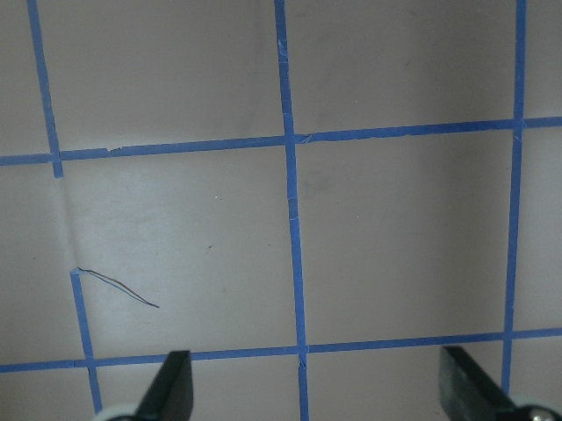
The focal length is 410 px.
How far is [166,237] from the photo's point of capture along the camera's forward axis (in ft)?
1.456

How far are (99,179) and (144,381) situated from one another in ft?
0.793

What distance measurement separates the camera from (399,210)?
0.440 m

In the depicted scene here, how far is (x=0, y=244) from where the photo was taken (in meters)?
0.443

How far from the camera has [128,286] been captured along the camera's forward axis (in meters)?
0.454

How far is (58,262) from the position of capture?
1.470 ft

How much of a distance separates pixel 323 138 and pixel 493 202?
0.198 meters

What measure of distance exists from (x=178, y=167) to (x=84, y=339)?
0.758ft

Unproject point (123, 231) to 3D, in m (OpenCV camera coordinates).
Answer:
(-0.177, 0.025, 0.442)

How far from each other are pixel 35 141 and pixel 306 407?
1.399ft

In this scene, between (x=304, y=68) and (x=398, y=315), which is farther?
(x=398, y=315)

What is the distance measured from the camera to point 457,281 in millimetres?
457

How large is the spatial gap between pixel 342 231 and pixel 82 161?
0.936ft

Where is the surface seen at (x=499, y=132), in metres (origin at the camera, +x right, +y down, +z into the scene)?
(0.223, -0.080, 0.424)

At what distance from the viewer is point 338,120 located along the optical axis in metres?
0.421

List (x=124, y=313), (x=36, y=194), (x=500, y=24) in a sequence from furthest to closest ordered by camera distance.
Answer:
(x=124, y=313) > (x=36, y=194) > (x=500, y=24)

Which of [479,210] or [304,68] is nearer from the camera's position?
[304,68]

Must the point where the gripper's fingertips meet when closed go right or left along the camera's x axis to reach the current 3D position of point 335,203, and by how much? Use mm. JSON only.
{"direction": "right", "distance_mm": 43}

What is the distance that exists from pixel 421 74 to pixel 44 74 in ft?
1.252

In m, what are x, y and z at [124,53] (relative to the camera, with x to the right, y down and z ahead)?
(-0.162, -0.155, 0.406)

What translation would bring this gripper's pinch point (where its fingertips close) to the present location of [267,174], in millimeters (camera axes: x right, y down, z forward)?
(-31, -96, 272)

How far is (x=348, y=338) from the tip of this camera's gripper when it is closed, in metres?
0.329

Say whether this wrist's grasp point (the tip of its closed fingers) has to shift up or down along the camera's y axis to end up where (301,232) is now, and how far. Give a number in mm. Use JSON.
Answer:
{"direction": "up", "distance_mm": 33}

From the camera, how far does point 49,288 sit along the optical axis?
0.454 metres

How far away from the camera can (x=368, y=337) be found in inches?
18.49

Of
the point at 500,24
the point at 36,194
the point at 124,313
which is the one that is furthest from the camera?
the point at 124,313

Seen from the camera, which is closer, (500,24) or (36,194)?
(500,24)
